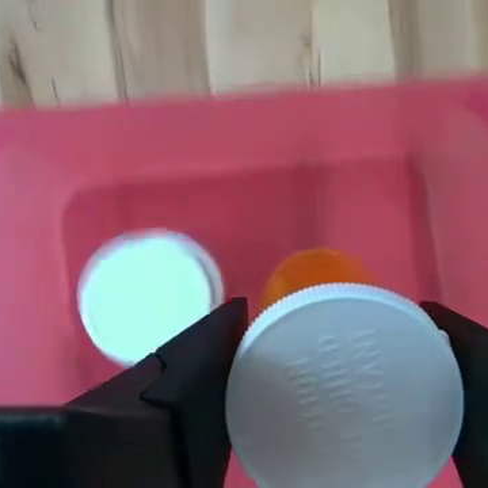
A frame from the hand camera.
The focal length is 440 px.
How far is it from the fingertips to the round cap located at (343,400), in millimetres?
Approx. 34 millimetres.
